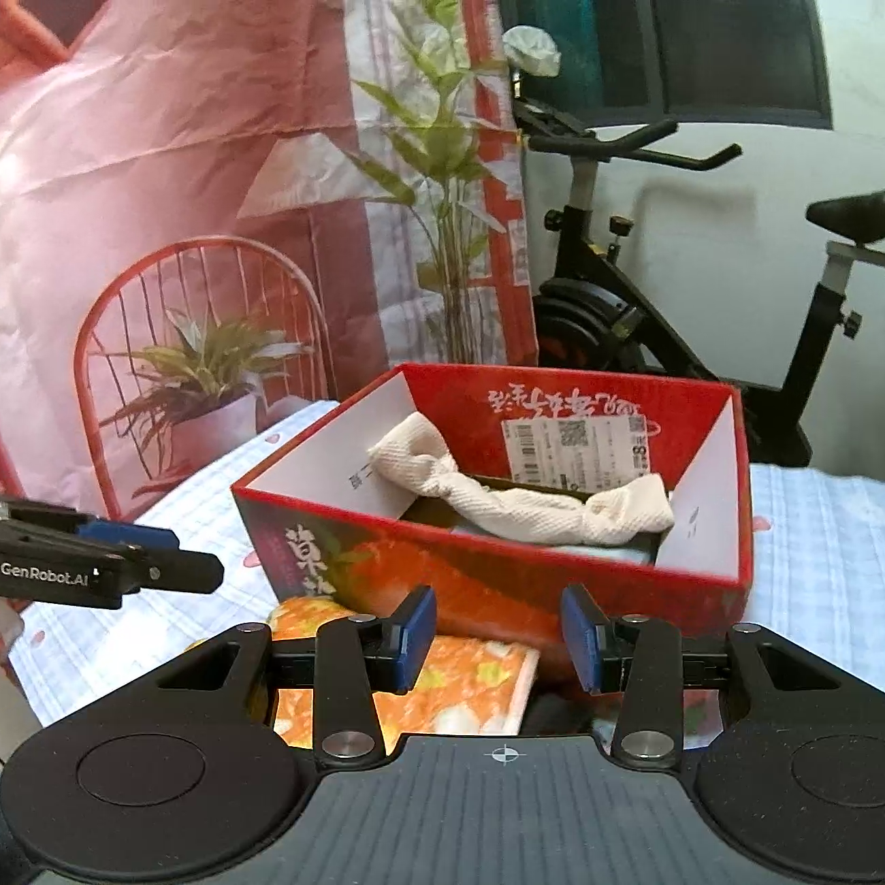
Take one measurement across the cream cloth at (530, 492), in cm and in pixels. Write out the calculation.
True size ~ 24.5 cm
Endpoints: (370, 451), (666, 528)
Size in the image = sqrt((666 - 370)**2 + (528 - 451)**2) = 306 px
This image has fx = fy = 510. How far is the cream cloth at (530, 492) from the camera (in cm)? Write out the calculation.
Depth = focal length * true size / size in the image = 510 * 24.5 / 306 = 40.8 cm
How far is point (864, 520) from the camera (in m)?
0.399
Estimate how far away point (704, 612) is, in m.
0.203
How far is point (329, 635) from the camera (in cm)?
8.8
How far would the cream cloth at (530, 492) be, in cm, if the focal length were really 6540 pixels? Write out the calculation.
Depth = focal length * true size / size in the image = 6540 * 24.5 / 306 = 523.6 cm
